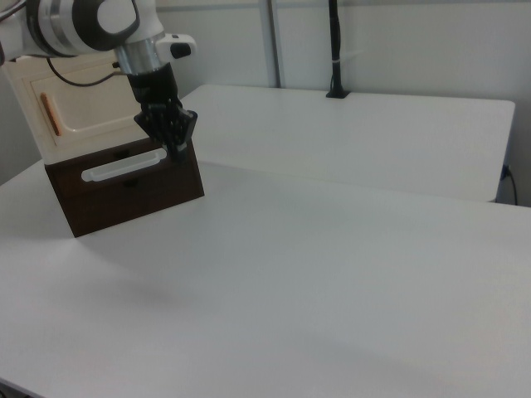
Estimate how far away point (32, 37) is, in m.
0.738
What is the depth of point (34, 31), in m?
0.731
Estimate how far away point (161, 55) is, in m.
0.809
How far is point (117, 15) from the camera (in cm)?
71.6
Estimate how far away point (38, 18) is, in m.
0.717
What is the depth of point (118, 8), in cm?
71.6
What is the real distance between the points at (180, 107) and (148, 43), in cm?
12.0
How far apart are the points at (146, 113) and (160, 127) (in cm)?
3.5
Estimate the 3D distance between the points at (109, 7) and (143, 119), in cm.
24.3
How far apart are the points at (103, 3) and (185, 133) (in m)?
0.256
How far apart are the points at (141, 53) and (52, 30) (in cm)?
13.5
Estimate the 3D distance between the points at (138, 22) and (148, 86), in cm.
10.3
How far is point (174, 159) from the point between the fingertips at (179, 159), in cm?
0.9
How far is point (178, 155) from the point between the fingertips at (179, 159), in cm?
2.2
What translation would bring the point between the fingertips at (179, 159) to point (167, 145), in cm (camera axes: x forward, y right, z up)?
-2.1, -1.9, 2.4
